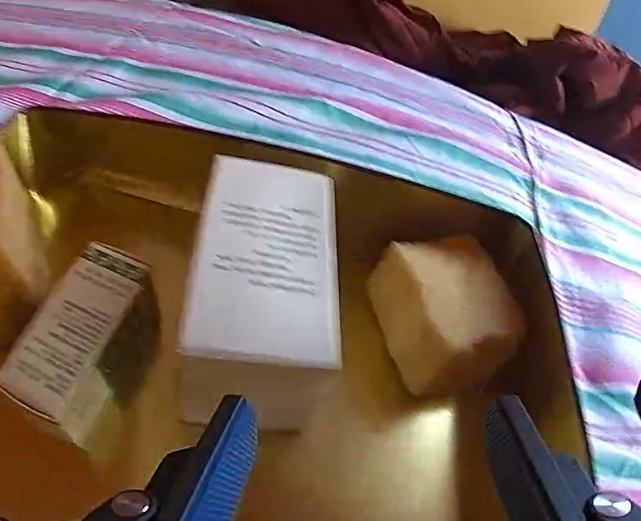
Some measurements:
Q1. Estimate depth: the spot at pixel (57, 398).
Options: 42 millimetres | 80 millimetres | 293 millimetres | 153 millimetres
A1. 153 millimetres

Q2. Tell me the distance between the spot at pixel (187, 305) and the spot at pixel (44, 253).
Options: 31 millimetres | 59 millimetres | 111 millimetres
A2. 111 millimetres

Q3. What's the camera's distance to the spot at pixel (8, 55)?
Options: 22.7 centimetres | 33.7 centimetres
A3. 33.7 centimetres

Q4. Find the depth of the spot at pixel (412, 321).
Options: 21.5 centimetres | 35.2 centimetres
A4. 21.5 centimetres

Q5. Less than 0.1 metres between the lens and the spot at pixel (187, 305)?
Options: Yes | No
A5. No

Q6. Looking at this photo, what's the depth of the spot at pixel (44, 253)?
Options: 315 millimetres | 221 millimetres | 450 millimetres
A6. 221 millimetres

